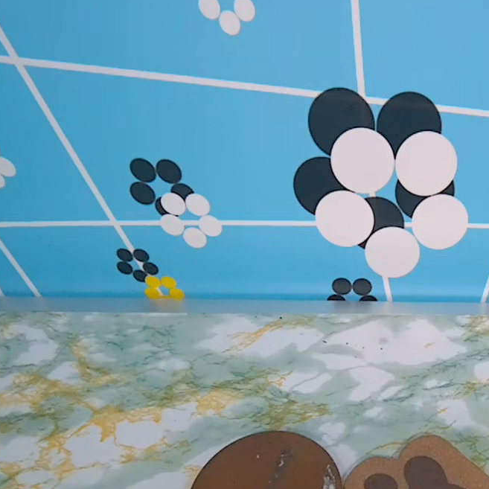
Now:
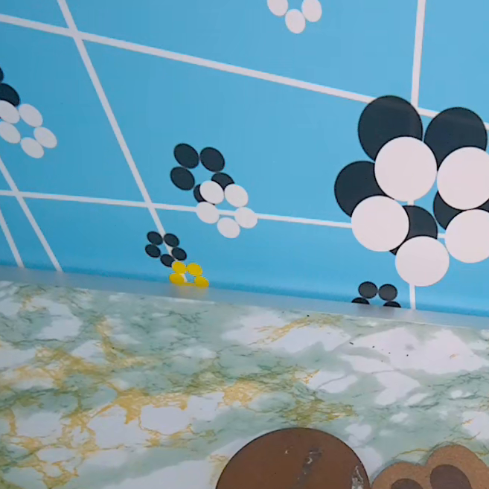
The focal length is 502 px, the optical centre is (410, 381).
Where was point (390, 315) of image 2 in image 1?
[366, 309]
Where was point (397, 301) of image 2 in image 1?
[373, 295]
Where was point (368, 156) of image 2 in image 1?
[323, 151]
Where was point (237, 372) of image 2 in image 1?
[211, 381]
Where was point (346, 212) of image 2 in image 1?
[309, 210]
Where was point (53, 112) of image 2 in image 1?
[8, 140]
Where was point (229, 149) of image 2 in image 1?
[183, 160]
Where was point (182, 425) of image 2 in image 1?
[156, 438]
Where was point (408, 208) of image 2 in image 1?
[371, 199]
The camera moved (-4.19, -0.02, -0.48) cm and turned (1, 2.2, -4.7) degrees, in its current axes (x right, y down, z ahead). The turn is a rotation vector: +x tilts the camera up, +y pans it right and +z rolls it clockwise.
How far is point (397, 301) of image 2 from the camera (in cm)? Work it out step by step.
Same point in image 1: (373, 295)
Lens distortion: small, but non-square pixels can throw off triangulation
Depth by eye ≈ 55.8 cm
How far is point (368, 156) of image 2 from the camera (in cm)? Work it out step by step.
Same point in image 1: (323, 151)
Lens distortion: small, but non-square pixels can throw off triangulation
Depth by eye ≈ 44.4 cm
